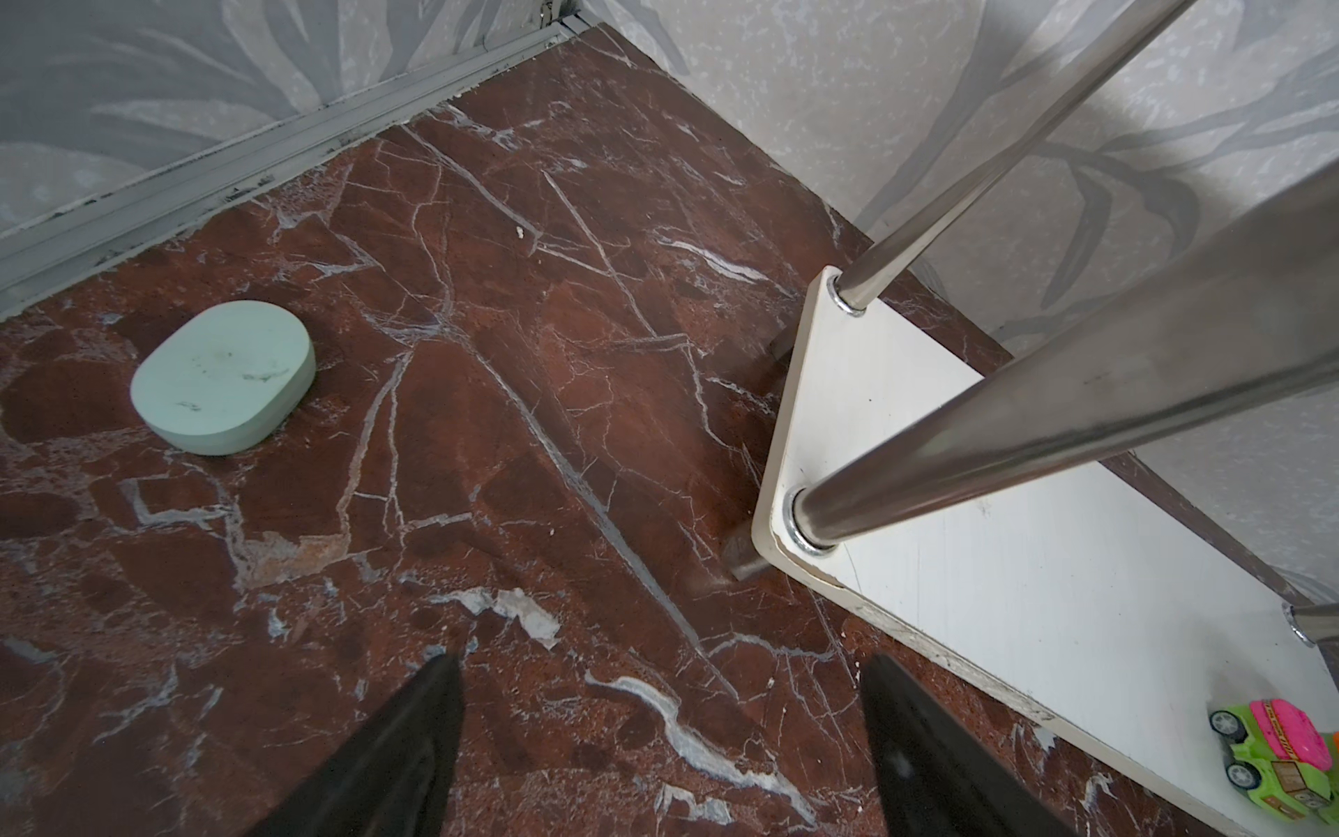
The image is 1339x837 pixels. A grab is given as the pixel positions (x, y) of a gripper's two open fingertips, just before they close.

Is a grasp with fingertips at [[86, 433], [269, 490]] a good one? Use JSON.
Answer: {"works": false, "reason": "slips"}

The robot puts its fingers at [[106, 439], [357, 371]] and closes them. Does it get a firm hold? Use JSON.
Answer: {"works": true}

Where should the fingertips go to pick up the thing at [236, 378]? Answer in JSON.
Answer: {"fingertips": [[108, 442], [352, 359]]}

